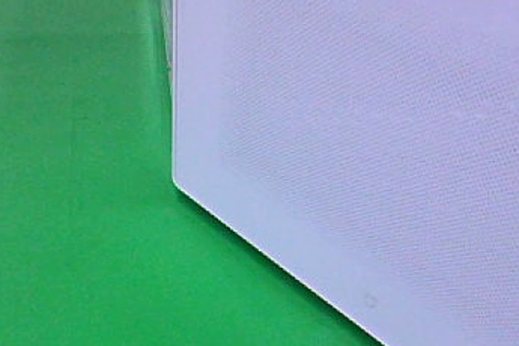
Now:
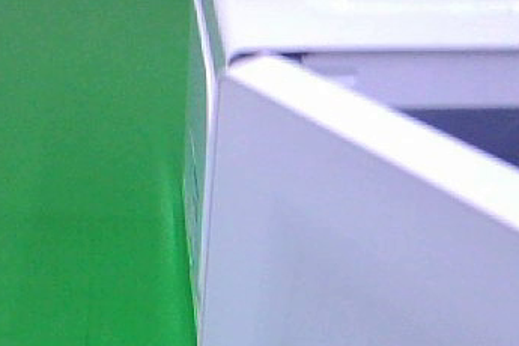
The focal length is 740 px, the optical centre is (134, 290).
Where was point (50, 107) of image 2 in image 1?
out of view
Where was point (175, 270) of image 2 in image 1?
[154, 76]
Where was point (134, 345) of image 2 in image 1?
[117, 138]
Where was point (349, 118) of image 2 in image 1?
out of view
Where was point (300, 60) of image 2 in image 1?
out of view
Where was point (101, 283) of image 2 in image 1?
[84, 90]
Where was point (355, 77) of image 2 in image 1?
out of view
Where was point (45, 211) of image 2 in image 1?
[27, 33]
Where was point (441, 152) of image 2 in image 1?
out of view
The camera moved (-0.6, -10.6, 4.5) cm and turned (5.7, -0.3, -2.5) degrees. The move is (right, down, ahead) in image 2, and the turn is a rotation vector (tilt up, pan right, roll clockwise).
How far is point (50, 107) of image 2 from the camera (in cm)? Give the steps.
Match in image 1: out of view, so can't triangulate
Depth by eye: about 85.1 cm
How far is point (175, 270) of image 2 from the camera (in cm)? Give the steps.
Match in image 1: (154, 76)
Lens distortion: small
Corrected for the turn = (154, 76) rotated by (-5.7, 0.3, 2.5) degrees = (165, 155)
Shift in y = 155 - 270 = -115 px
Pixels from centre = 155 - 290 = -135 px
Depth = (focal length * move down - pixels from centre * move ahead) / shift = (740 * (-10.6) - (-135) * 4.5) / (-115) = (-7844 - (-607.5)) / (-115) = -7236.5 / (-115) = 62.9 cm
